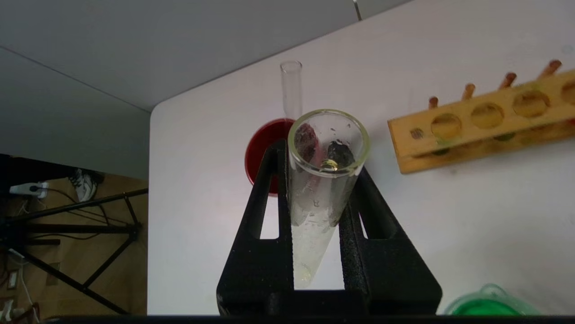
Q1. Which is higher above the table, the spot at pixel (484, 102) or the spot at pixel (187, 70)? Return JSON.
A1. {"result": "spot at pixel (484, 102)"}

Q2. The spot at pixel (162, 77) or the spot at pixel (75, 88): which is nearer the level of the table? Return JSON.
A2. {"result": "spot at pixel (162, 77)"}

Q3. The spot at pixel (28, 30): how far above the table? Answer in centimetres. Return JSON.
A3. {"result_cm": 21}

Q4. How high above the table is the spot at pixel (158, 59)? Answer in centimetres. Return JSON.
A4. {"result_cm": 9}

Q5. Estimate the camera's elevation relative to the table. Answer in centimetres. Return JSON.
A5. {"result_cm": 35}

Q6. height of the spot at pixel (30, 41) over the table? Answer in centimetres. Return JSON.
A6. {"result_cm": 20}

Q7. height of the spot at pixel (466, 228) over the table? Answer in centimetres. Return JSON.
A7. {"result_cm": 0}

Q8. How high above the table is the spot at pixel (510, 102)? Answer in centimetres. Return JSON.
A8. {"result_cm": 9}

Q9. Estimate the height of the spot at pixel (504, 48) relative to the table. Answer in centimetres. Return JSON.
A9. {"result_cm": 0}

